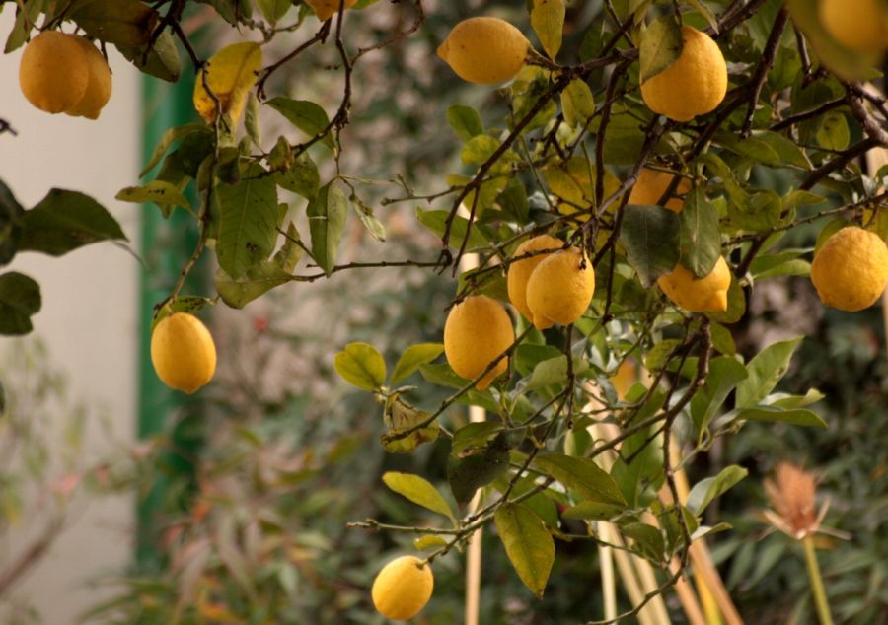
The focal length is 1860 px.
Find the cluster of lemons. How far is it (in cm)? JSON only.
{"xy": [64, 75], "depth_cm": 149.1}
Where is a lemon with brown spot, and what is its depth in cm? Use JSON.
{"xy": [478, 338], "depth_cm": 161.3}
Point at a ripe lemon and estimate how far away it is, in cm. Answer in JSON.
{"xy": [689, 80], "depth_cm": 143.7}
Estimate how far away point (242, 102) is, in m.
1.578
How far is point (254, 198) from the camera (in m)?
1.531
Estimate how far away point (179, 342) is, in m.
1.592
